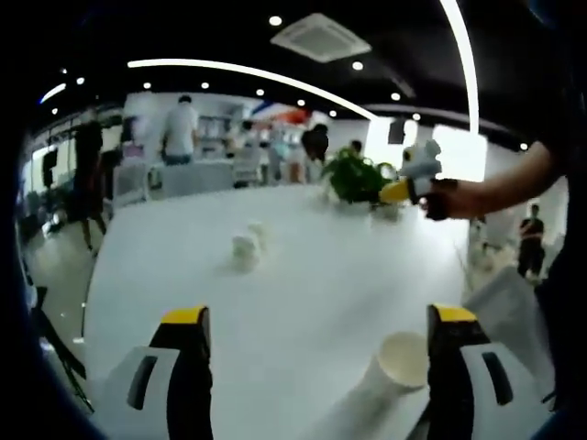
**Question:** Which is more close to camera, the spot at (173,135) or the spot at (248,302)?
**Answer:** The spot at (248,302).

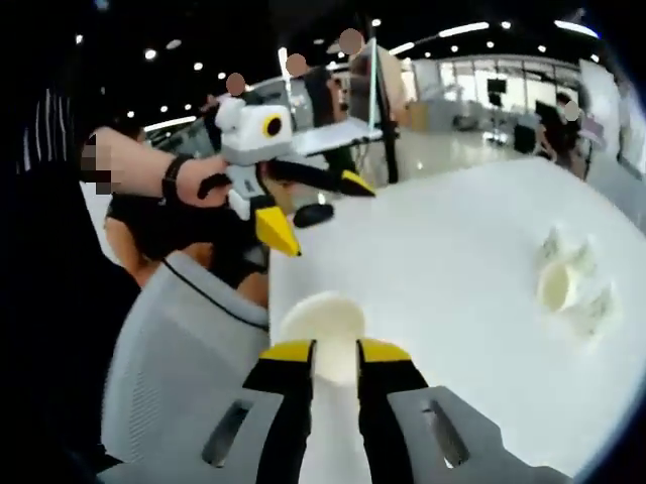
**Question:** Which is more close to camera, the spot at (420,75) or the spot at (248,308)?
**Answer:** The spot at (248,308).

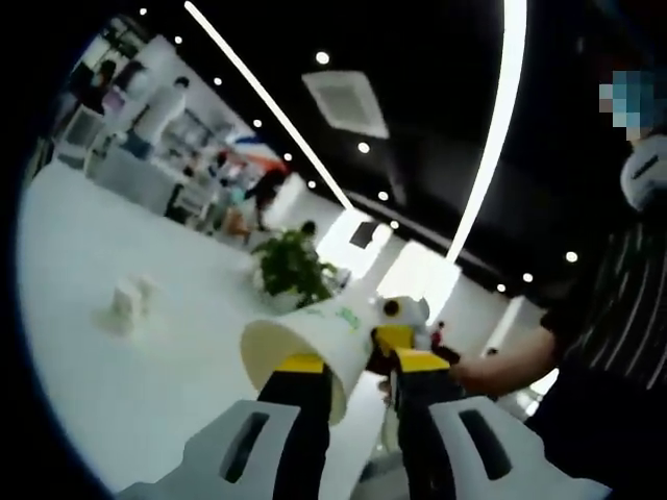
**Question:** Which is more close to camera, the spot at (235,106) or the spot at (242,311)?
**Answer:** The spot at (242,311).

